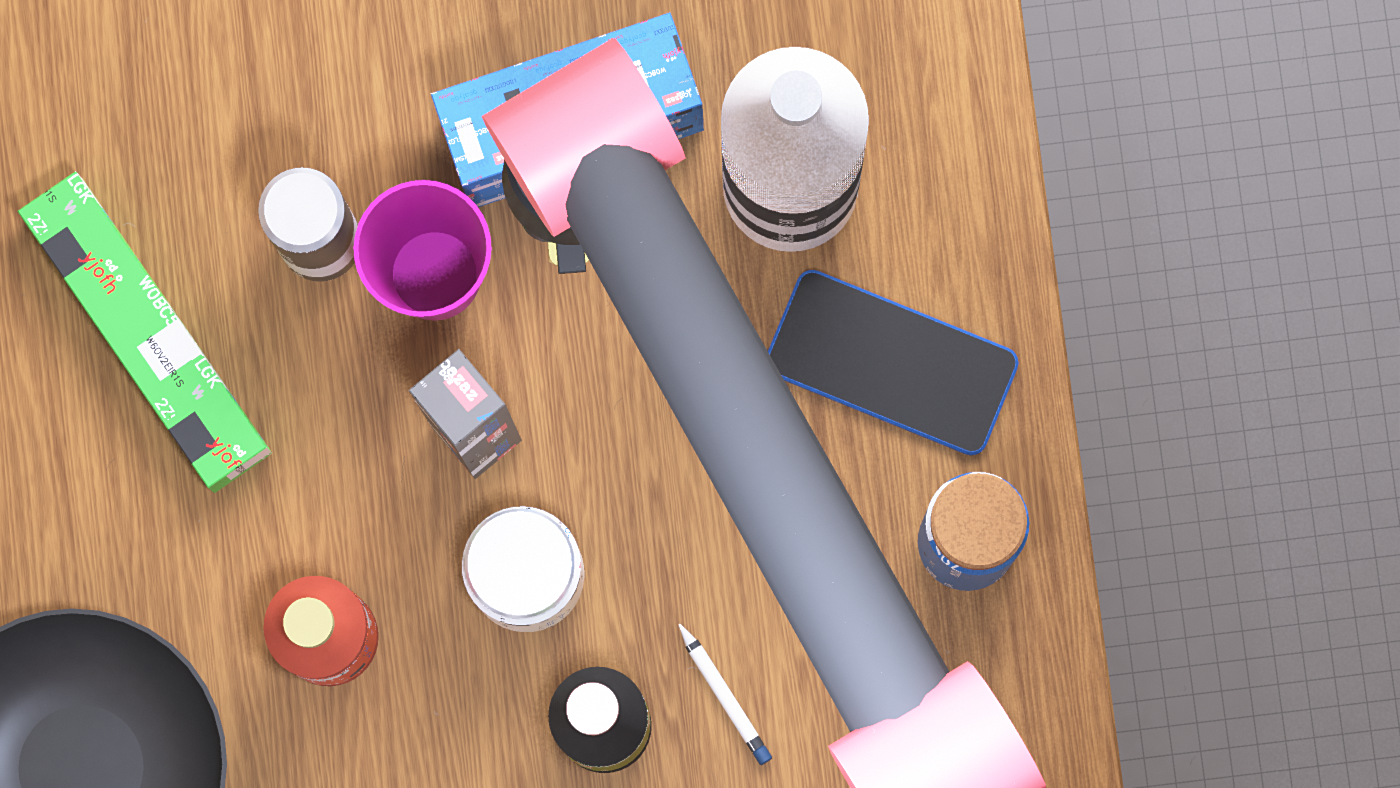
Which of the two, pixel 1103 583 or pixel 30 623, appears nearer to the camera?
pixel 30 623

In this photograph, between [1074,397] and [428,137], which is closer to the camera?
[428,137]

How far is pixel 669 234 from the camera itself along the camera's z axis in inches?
85.28

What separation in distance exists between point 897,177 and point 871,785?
2.978ft

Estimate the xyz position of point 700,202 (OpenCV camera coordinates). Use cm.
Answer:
(0.0, -12.4, 288.6)

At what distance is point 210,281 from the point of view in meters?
2.883

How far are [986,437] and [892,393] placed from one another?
6.6 cm

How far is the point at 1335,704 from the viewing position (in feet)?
11.526

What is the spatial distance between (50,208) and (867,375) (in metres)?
0.534

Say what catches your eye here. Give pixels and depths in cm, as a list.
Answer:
- bottle (793, 148): 261.5 cm

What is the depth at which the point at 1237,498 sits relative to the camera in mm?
3533

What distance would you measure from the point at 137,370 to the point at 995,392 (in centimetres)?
54.8

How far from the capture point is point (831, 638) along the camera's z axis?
2.080 meters

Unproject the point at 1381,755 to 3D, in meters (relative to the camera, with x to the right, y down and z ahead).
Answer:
(0.536, 0.284, 3.508)

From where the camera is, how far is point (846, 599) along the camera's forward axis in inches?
81.94

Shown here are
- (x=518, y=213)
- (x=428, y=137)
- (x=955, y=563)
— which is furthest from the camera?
(x=428, y=137)

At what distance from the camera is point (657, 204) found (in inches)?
85.59

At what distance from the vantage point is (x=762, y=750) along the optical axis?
2.834m
